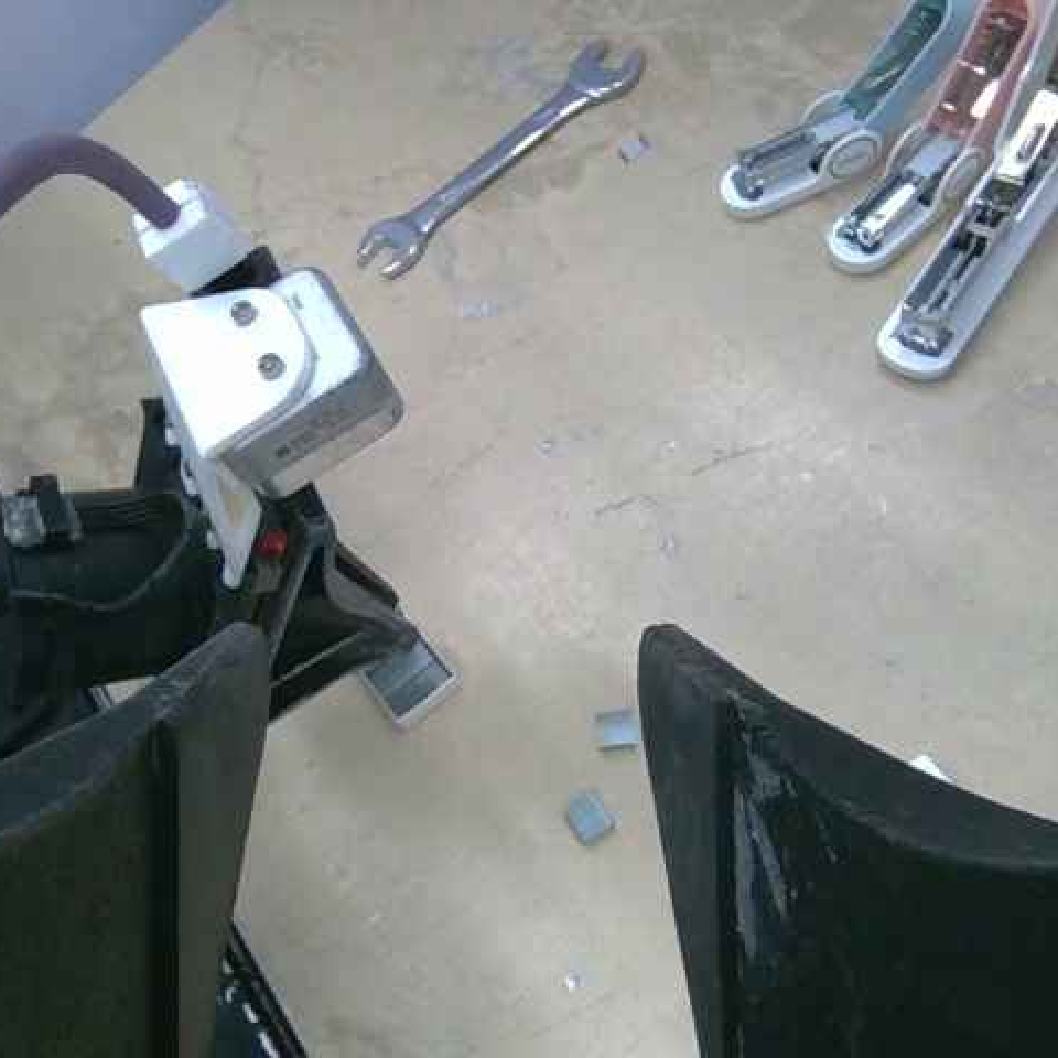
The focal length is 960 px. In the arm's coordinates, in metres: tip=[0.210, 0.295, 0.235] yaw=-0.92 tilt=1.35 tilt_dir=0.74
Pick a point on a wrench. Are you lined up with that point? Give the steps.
Wrench: pixel (598, 82)
Spot straight below the gripper: (673, 837)
Error right in the picture ≈ -0.002 m
Error up in the picture ≈ 0.362 m
Picture right, in the arm's axes = (cos(yaw), sin(yaw)) = (cos(-0.92), sin(-0.92)) = (0.606, -0.796)
Picture up, in the arm's axes = (-sin(yaw), cos(yaw)) = (0.796, 0.606)
Move = error right × picture right + error up × picture up = -0.002 × (0.606, -0.796) + 0.362 × (0.796, 0.606) = (0.287, 0.221) m
Target = tip + move = (0.210, 0.295) + (0.287, 0.221) = (0.497, 0.516) m
Distance to move = √(0.287² + 0.221²) = 0.362 m
Lined up (within 0.02 m)? 0.362 ≥ 0.02, so no
